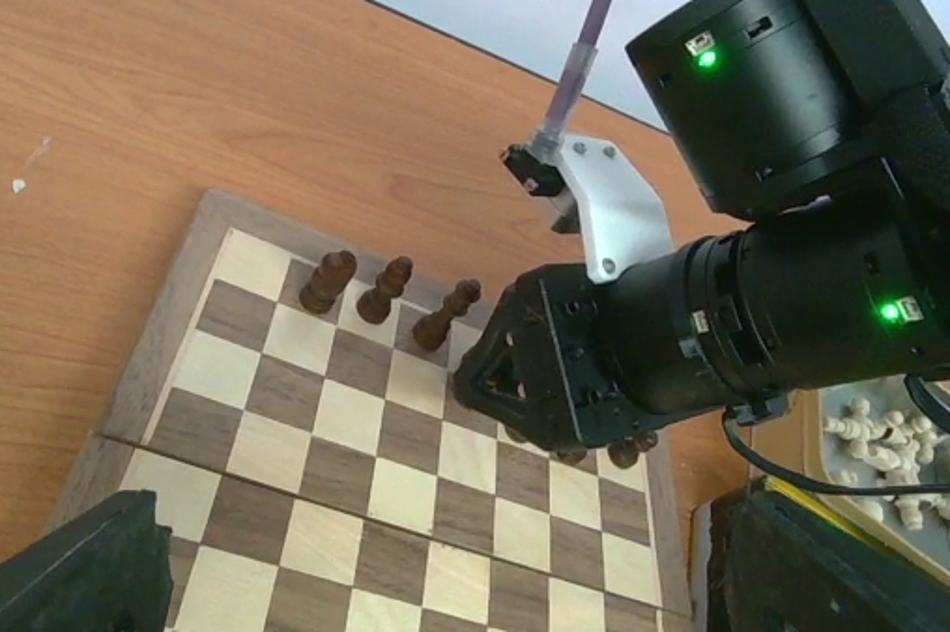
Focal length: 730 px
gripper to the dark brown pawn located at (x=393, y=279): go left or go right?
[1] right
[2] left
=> 2
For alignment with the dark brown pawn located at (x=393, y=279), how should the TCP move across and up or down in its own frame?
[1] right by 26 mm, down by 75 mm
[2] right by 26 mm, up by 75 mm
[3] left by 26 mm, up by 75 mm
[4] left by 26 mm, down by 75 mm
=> 4
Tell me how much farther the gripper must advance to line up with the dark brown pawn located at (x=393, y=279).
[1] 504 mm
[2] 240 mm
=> 2
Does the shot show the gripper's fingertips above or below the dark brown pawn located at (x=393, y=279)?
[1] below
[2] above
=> 1
